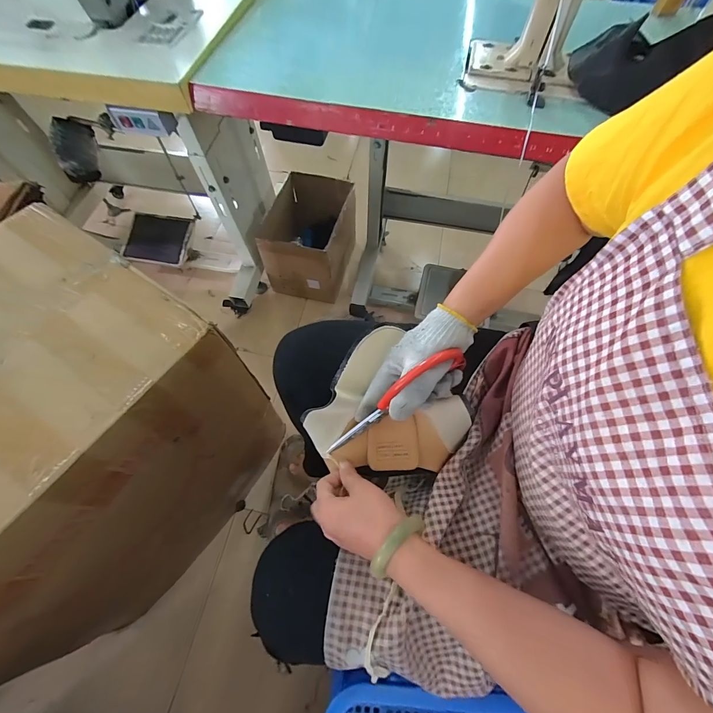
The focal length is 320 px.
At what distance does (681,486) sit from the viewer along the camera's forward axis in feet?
0.508

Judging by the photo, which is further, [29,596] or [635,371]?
[29,596]

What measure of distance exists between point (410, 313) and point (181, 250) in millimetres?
918

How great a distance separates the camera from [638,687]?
8.68 inches

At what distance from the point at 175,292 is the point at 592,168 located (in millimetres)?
1355

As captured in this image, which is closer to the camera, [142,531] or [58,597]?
[58,597]

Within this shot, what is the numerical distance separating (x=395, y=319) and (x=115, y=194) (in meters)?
1.377

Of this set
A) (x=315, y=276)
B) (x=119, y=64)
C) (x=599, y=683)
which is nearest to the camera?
(x=599, y=683)

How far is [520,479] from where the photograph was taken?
33.7 centimetres

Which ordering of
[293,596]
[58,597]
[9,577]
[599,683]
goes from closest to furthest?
[599,683] < [293,596] < [9,577] < [58,597]

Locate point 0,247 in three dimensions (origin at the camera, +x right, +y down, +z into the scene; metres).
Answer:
(-0.623, -0.192, 0.569)

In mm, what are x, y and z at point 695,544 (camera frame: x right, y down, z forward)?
(155, 86, 149)

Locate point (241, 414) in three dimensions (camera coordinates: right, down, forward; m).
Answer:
(-0.256, 0.129, 0.724)

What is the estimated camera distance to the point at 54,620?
532 millimetres

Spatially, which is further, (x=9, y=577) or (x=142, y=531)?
(x=142, y=531)

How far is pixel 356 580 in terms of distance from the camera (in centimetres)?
33.5

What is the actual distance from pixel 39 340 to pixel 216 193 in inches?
23.55

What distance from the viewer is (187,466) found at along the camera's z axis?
63.4 cm

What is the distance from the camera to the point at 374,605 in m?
0.325

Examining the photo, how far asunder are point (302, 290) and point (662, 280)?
44.69 inches

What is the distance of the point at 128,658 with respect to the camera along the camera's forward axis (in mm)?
788

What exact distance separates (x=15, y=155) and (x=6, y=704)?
5.264 feet

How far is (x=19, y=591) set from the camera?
444mm
